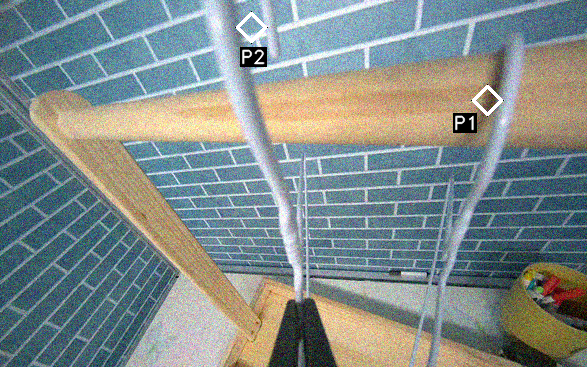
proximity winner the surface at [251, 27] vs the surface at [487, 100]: The surface at [487, 100].
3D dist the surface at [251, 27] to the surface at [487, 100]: 13 inches.
